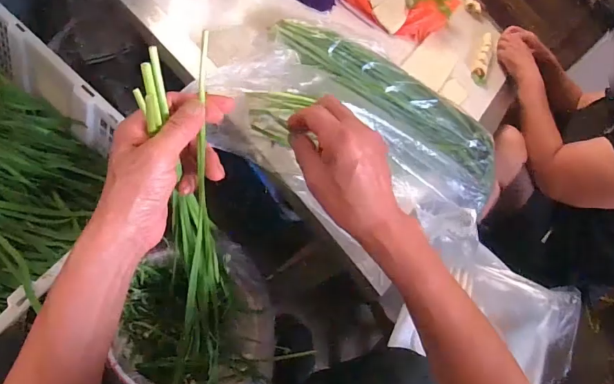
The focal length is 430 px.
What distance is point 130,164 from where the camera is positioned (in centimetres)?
27.2

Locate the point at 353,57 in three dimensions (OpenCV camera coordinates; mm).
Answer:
(66, -174, 538)

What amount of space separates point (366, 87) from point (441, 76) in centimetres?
23.1

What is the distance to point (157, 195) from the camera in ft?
0.926

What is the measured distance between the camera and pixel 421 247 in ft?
1.142

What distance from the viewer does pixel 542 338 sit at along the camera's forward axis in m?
0.726

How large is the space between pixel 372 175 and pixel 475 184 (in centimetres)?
28.6

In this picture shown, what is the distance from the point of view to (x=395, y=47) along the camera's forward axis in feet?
2.200

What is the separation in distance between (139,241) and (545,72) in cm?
97.5

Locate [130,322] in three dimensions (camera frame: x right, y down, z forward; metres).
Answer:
(-0.273, 0.213, 0.610)

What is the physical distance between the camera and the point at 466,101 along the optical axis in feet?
2.326

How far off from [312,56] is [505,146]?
0.483 m

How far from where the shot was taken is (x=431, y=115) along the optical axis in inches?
22.32

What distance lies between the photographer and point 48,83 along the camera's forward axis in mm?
498

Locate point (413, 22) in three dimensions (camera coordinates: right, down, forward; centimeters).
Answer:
(20.4, -30.1, 71.2)

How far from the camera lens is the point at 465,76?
74.2 cm
